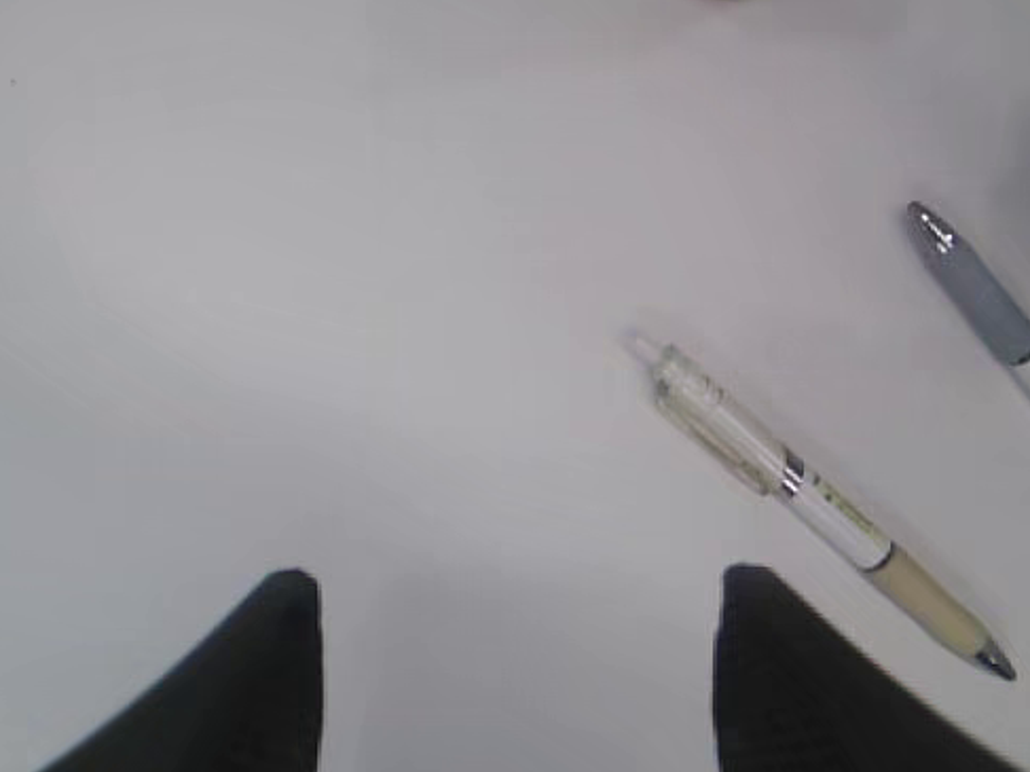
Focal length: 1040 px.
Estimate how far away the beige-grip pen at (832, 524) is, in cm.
30.2
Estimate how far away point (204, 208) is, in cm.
27.5
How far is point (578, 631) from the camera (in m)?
0.290
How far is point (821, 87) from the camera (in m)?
0.306
